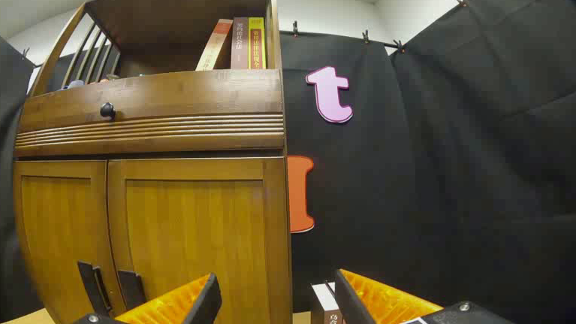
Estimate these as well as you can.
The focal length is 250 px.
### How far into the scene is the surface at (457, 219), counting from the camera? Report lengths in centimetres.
73.3cm

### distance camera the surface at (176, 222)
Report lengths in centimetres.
32.5cm

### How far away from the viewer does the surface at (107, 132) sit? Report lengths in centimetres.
31.3cm

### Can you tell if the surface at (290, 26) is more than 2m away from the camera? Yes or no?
no

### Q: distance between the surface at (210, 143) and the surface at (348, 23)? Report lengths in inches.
86.0in

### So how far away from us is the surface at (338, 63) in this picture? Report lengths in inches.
42.7in

